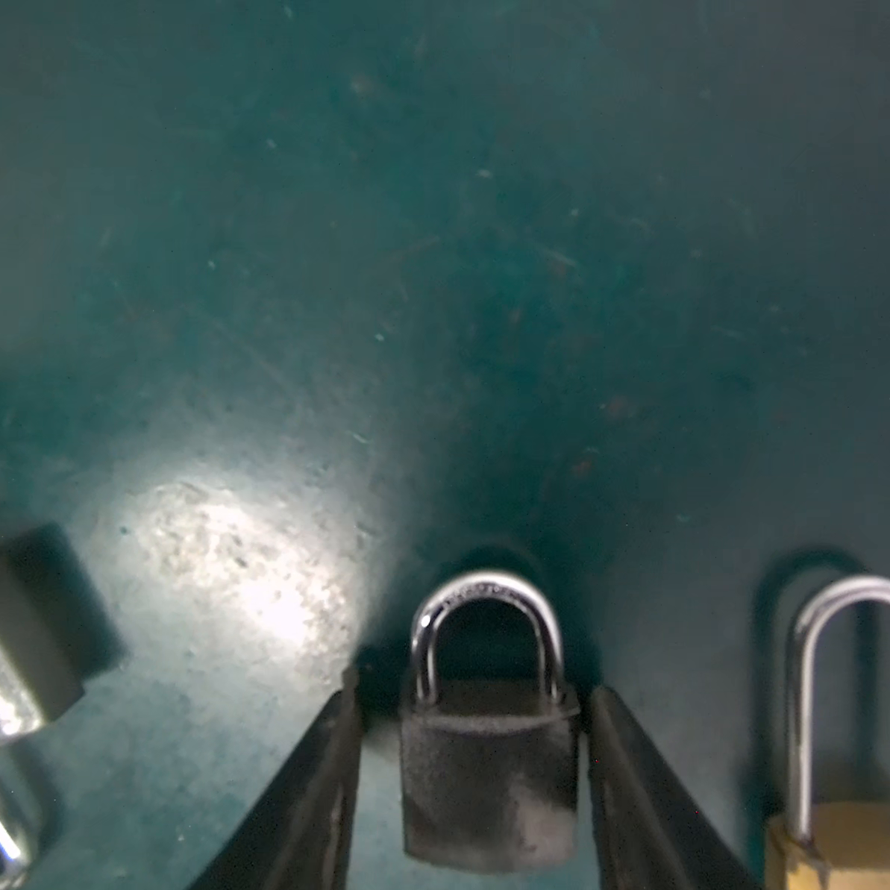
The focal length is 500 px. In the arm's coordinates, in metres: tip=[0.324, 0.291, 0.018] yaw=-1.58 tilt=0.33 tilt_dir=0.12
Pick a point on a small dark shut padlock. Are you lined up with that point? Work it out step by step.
Small dark shut padlock: at (488, 776)
Where the gripper would land: (470, 719)
Gap right in the image ≈ 0.004 m
Gap up in the image ≈ -0.004 m
Image right, in the arm's axes = (cos(yaw), sin(yaw)) = (cos(-1.58), sin(-1.58)) = (-0.009, -1.000)
Image up, in the arm's axes = (-sin(yaw), cos(yaw)) = (1.000, -0.009)
Move = gap right × image right + gap up × image up = 0.004 × (-0.009, -1.000) + (-0.004) × (1.000, -0.009) = (-0.004, -0.004) m
Target = tip + move = (0.324, 0.291) + (-0.004, -0.004) = (0.320, 0.287) m
Length of the move = √((-0.004)² + (-0.004)²) = 0.006 m
Lined up (within 0.02 m)? 0.006 < 0.02, so yes
